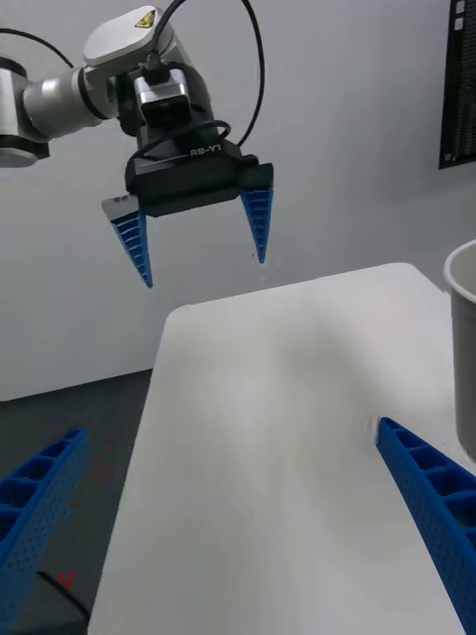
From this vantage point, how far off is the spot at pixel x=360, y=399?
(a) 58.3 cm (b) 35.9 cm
a
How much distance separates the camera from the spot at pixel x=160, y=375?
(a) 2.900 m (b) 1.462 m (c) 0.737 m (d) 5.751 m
c
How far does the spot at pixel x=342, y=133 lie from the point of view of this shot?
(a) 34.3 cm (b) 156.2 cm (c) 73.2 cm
b
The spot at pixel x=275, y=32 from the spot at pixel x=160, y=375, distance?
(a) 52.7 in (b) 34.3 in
a
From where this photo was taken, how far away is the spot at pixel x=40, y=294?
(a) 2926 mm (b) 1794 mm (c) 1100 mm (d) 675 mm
b
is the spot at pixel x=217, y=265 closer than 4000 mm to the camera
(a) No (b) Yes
b
